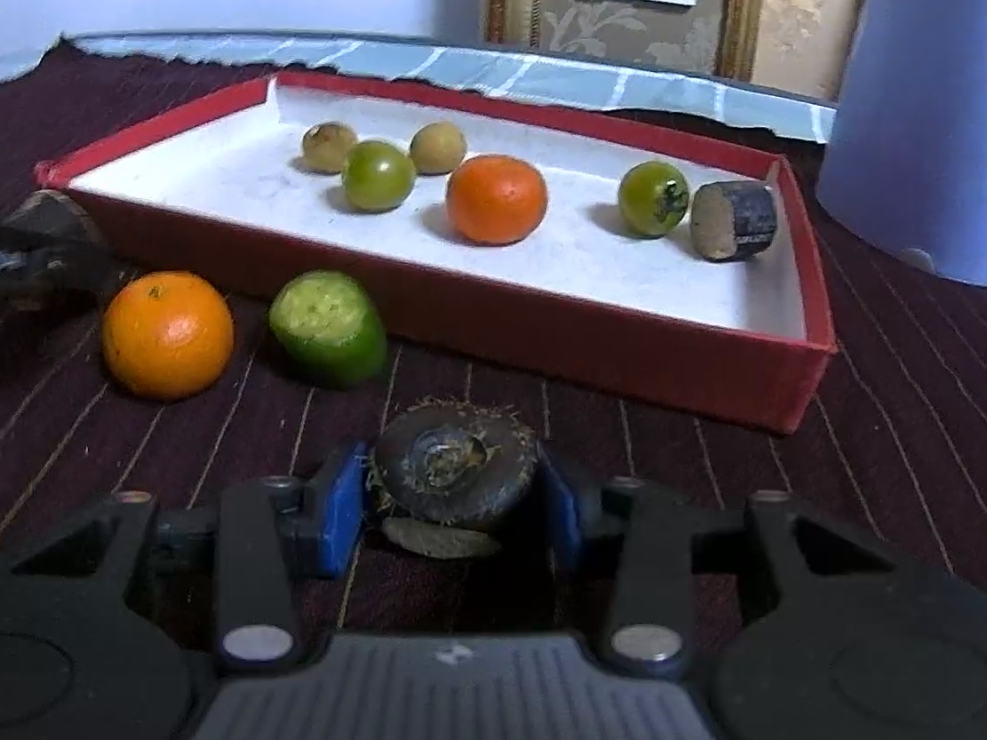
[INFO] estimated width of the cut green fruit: 3.0 cm
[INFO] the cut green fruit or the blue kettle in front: The cut green fruit
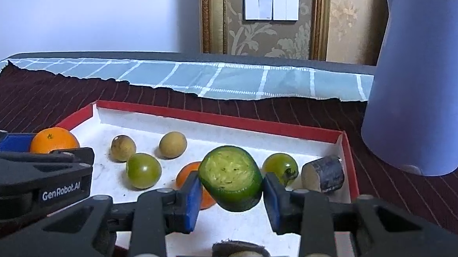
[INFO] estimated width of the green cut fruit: 2.6 cm
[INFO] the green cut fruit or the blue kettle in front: The green cut fruit
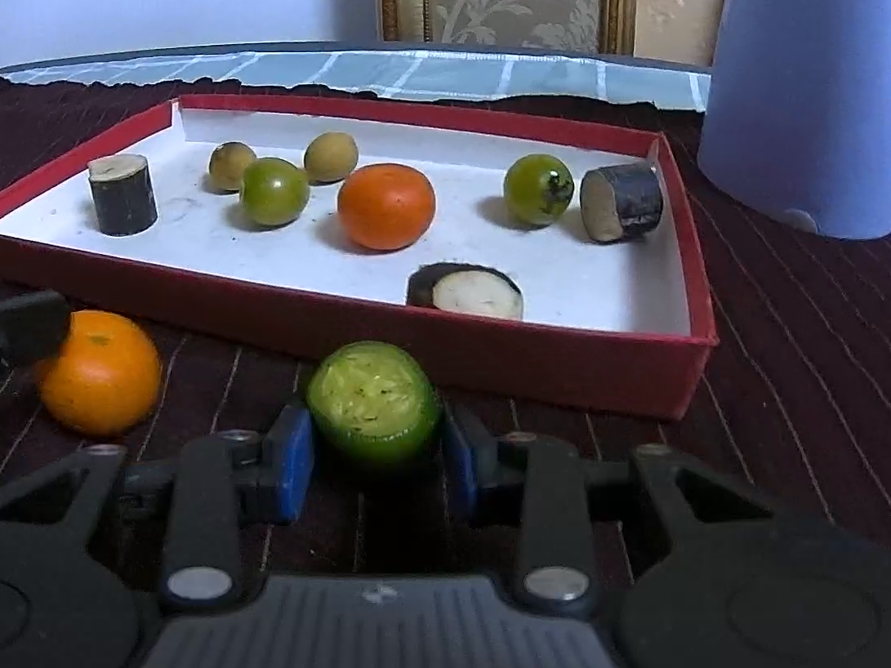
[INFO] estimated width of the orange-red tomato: 4.3 cm
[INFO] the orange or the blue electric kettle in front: The orange
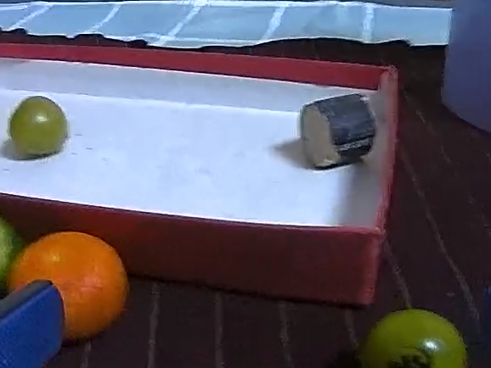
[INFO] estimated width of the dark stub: 3.9 cm
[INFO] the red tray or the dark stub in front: The red tray
